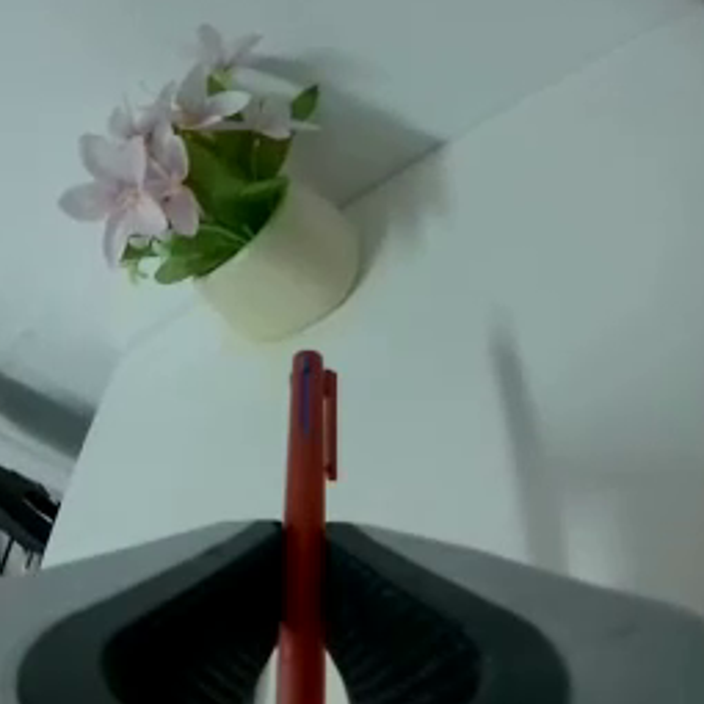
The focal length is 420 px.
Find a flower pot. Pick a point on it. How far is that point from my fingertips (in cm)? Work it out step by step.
Where the fingertips would meet: at (278, 508), depth ≈ 10.7 cm
Flower pot: at (266, 244), depth ≈ 27.2 cm
Ahead = object depth - fingertip depth = 27.2 - 10.7 = 16.5 cm
Right of the fingertips ≈ -1.8 cm
Down from the fingertips ≈ -9.8 cm
Distance = √(ahead² + right² + down²) = √(16.5² + (-1.8)² + (-9.8)²) = 19.3 cm
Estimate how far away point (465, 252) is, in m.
0.241
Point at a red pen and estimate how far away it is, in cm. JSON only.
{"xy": [299, 597], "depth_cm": 9.7}
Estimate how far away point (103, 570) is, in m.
0.073
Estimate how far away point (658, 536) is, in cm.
10.1
